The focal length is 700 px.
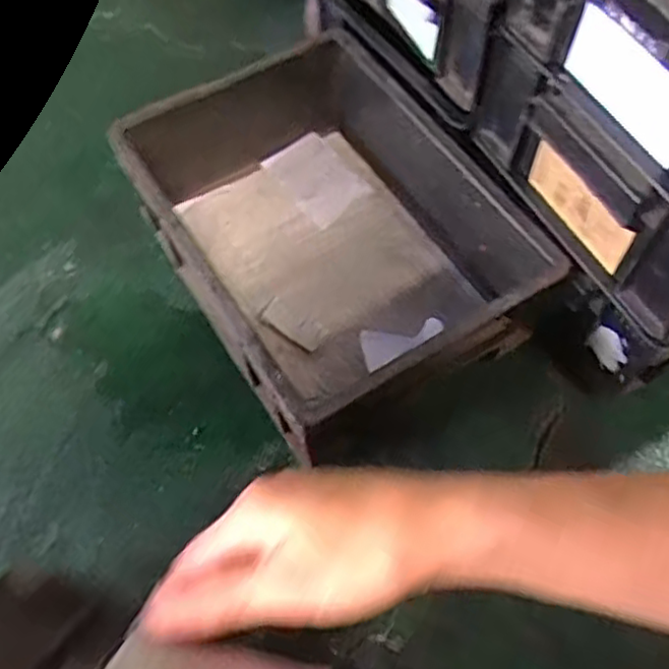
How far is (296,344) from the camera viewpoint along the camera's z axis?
0.627 metres

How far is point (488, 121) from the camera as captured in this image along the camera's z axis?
577 mm

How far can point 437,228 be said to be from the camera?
671 millimetres

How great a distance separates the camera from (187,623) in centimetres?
25.3

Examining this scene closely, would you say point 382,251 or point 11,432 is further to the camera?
point 382,251

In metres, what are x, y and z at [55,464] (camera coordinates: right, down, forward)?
(-0.233, 0.108, 0.582)

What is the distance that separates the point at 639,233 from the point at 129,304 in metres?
0.439

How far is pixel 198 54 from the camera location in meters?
0.854

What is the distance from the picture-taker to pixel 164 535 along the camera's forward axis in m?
0.549

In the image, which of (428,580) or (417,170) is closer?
(428,580)

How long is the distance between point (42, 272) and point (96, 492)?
234 mm

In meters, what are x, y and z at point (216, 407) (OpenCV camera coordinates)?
(-0.102, 0.062, 0.598)

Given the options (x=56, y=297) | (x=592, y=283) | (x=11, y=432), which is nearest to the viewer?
(x=592, y=283)

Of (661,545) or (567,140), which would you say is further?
(567,140)

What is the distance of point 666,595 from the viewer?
0.860ft

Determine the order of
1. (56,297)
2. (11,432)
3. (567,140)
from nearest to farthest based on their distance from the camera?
(567,140) < (11,432) < (56,297)

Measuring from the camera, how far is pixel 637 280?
0.500m

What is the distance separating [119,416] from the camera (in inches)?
23.50

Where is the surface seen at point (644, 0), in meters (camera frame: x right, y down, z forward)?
(0.168, -0.181, 0.377)

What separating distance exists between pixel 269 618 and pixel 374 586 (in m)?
0.040

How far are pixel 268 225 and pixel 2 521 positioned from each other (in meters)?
0.354

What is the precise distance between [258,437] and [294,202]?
25.2 cm

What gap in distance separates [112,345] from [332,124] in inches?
12.43
